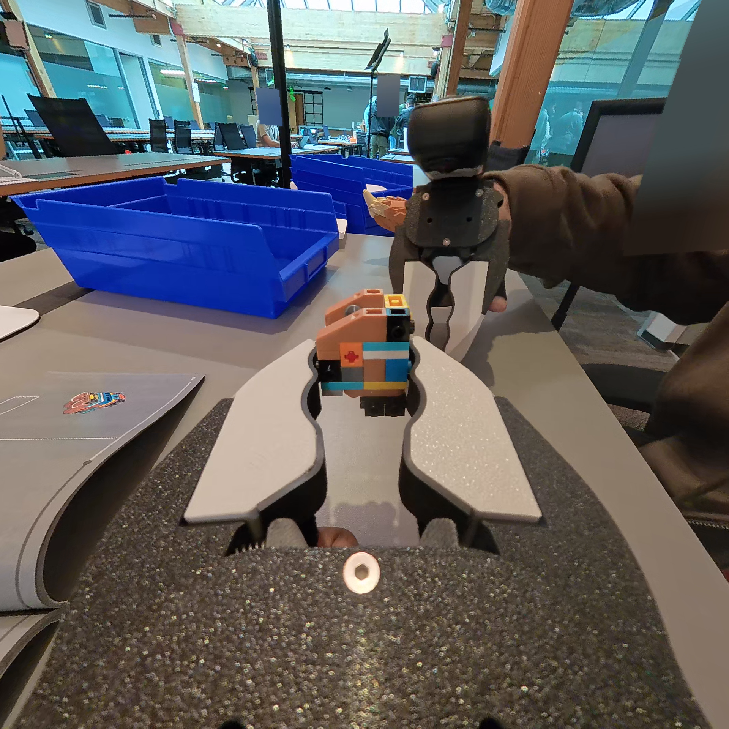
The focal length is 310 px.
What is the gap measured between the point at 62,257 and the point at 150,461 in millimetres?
325

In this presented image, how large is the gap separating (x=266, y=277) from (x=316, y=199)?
0.206m

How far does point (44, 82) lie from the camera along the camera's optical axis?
436.5 centimetres

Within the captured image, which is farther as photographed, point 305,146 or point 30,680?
point 305,146

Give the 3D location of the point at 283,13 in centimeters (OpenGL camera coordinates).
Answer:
(-130.1, 564.1, -491.0)

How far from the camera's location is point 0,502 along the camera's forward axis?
133 mm

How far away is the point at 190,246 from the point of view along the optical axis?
30.6cm

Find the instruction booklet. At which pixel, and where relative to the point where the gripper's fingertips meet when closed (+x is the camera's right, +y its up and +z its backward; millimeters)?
(78, 425), offset (-174, -47, -43)

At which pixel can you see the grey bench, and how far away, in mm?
[177,335], 313 mm

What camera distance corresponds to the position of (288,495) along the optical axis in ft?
0.219

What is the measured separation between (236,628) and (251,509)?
21 mm

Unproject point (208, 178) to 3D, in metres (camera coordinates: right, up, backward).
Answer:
(-1.357, 1.621, -2.662)

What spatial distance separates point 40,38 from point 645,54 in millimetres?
8037

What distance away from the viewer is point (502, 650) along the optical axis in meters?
0.042

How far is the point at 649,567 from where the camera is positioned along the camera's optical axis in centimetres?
16.3

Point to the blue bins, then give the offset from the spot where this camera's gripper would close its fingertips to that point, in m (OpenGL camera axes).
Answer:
(177, 244), offset (-0.187, 0.111, -0.164)

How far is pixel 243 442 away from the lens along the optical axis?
0.079 metres

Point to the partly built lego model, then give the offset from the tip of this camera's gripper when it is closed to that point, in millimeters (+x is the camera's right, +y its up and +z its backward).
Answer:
(364, 351), offset (1, -5, 35)

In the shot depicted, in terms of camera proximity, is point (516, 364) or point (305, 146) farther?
point (305, 146)

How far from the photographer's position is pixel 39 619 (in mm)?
123

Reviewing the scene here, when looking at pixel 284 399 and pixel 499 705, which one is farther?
pixel 284 399
